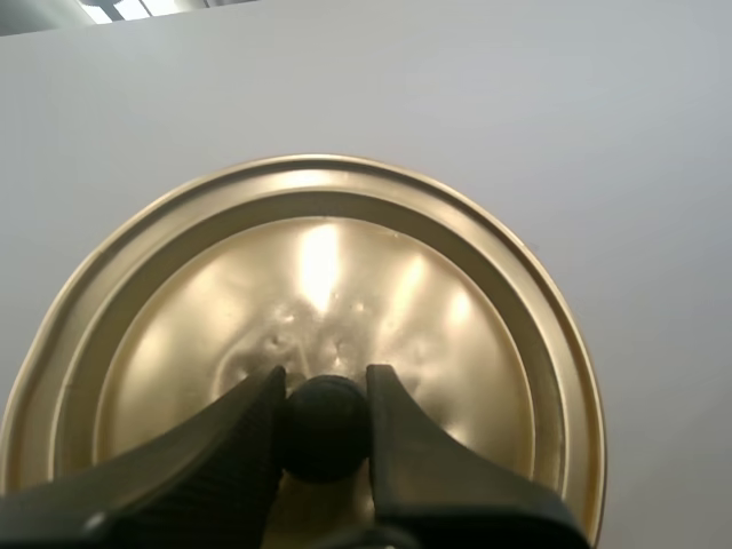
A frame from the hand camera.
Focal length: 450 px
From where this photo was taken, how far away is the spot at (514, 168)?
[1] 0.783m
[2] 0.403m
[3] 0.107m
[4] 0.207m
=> 2
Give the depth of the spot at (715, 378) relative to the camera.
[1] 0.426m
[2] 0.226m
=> 1
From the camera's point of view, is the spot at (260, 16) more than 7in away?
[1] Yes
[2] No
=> 1
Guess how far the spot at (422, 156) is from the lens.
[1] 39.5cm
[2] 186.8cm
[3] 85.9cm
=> 1
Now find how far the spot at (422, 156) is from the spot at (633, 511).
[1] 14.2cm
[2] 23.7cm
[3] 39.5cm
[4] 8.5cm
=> 3
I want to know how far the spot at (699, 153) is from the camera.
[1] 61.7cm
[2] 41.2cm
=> 2
